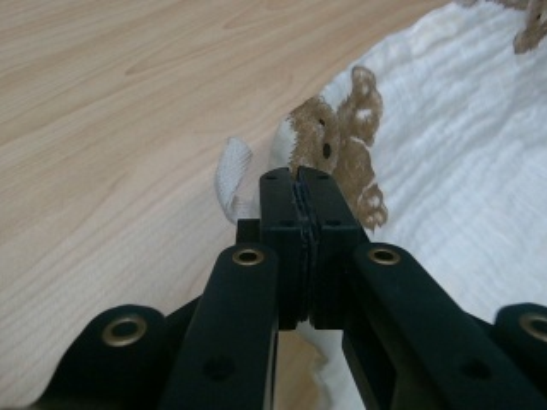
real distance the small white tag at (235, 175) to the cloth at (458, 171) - 12.3 cm
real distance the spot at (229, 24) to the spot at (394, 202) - 17.1 cm
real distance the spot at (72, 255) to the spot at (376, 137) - 14.7 cm
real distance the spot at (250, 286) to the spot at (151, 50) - 21.8 cm
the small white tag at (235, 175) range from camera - 19.8 cm
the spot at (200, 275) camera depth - 17.2 cm
